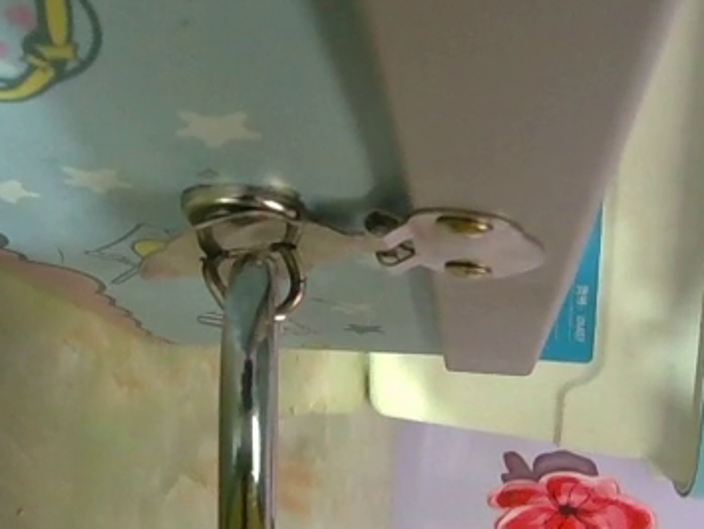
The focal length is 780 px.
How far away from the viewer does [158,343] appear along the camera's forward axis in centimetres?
15.9

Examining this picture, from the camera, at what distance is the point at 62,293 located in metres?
0.12

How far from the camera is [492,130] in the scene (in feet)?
0.20

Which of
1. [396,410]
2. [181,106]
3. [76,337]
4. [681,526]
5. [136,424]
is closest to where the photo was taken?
[181,106]

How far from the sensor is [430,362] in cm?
43.6

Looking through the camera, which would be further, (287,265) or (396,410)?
(396,410)

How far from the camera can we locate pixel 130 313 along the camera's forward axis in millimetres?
126

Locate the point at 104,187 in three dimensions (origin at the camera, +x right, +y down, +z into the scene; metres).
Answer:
(-0.024, -0.008, 0.074)

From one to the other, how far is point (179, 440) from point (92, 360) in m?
0.05

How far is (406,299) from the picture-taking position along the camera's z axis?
107 mm

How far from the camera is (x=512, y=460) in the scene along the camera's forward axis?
2.202ft

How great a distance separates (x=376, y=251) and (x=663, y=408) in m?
0.36

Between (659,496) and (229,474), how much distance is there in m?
0.64

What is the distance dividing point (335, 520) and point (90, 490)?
25.8 cm

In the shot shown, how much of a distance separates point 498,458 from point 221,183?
0.64m

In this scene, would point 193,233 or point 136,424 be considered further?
point 136,424

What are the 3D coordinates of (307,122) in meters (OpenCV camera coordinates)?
(-0.004, -0.011, 0.061)

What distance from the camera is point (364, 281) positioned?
9.9cm

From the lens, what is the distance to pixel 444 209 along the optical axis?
7.5 cm

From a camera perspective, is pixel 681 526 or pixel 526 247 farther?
pixel 681 526

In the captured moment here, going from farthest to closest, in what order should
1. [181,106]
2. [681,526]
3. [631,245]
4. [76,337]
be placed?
1. [681,526]
2. [631,245]
3. [76,337]
4. [181,106]

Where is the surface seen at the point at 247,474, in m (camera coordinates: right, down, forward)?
(-0.011, 0.022, 0.080)
